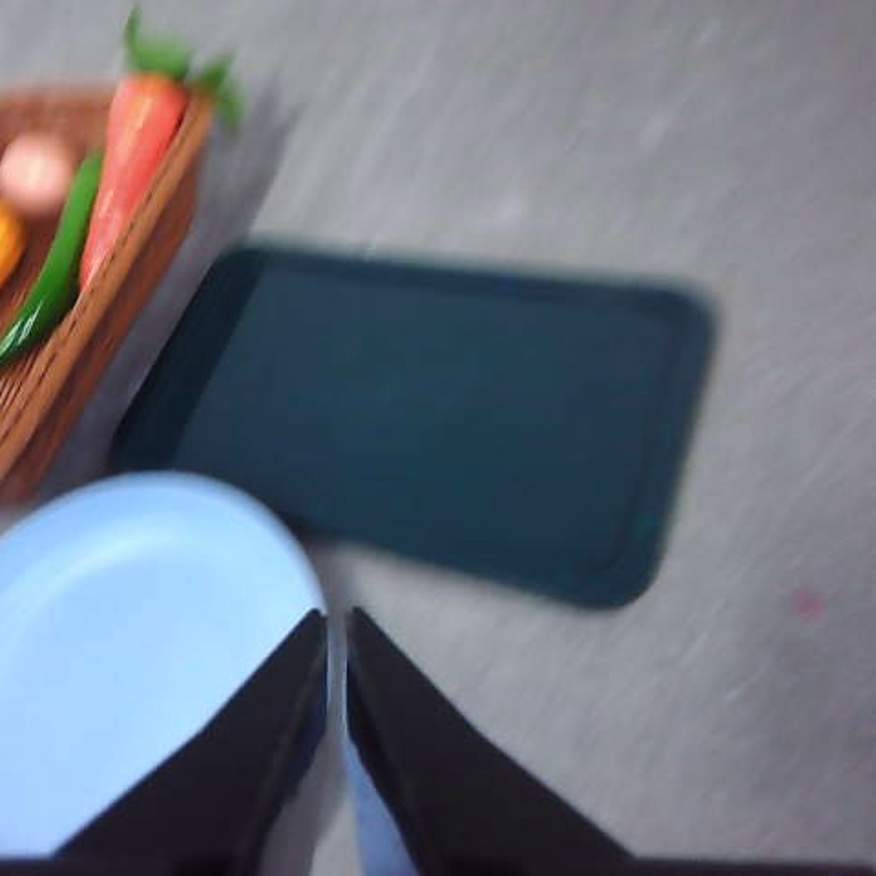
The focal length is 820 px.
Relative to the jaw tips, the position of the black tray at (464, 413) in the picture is higher.
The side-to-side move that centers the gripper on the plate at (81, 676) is 111 millimetres left.
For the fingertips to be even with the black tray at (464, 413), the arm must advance 251 millimetres.
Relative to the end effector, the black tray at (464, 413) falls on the right.
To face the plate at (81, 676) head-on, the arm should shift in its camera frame down.
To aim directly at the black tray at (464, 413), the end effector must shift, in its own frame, down.
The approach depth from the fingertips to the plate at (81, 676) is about 197 millimetres.
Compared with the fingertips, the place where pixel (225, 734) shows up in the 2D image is lower.
